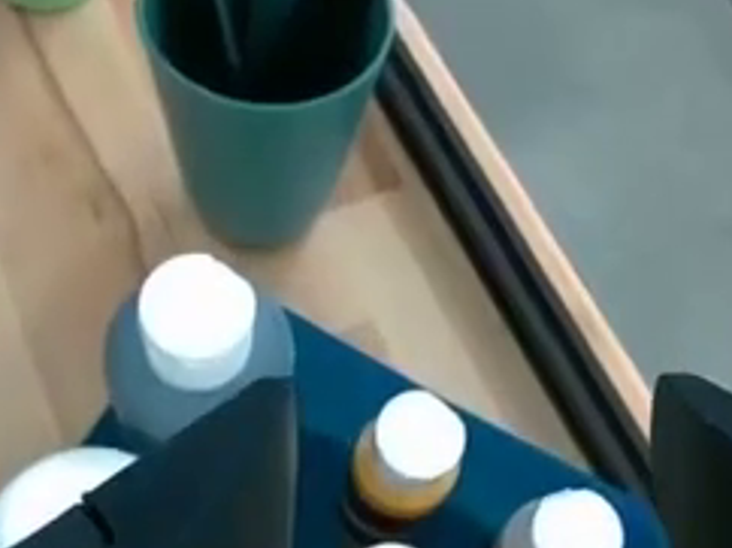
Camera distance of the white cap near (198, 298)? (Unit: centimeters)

23.4 cm.

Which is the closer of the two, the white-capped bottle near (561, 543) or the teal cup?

The white-capped bottle.

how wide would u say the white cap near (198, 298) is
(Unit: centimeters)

2.7 cm.

